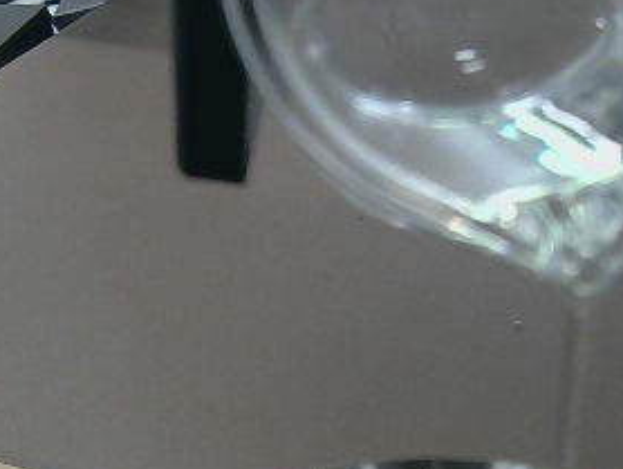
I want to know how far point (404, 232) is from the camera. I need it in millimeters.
541 mm
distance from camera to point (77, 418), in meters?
0.439 m
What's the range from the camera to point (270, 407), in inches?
17.0 in
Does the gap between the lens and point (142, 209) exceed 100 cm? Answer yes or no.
No
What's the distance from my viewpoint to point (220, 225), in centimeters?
56.6 cm
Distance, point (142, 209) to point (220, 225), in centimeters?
5.2 cm
